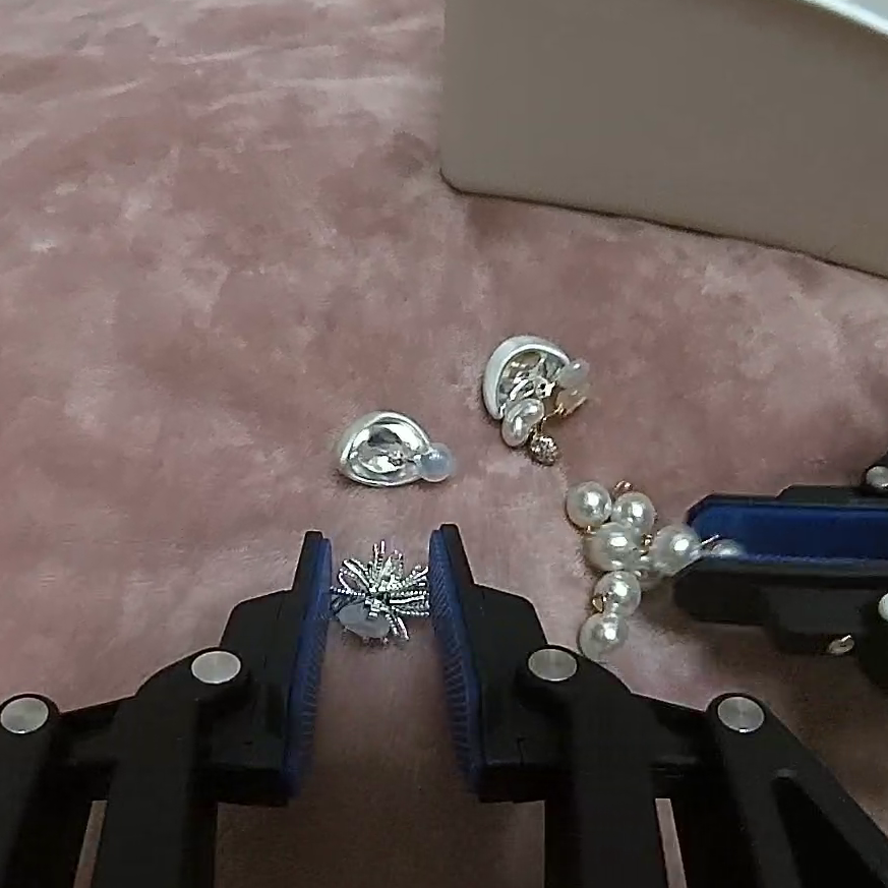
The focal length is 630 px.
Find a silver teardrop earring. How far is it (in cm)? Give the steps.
Pixel: (388, 451)
Edge pixels: (339, 449), (448, 449)
Size in the image = 448 - 339 = 109 px
Real size ≈ 2.6 cm
Distance = focal length × real size / size in the image = 630 × 2.6 / 109 = 15.0 cm
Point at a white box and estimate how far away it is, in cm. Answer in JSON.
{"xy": [721, 100], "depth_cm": 14.5}
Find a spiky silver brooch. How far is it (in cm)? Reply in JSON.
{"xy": [378, 592], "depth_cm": 12.6}
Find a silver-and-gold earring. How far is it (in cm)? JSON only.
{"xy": [529, 391], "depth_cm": 15.5}
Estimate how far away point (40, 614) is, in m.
0.117
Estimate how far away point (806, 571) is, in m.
0.098
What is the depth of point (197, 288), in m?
0.170
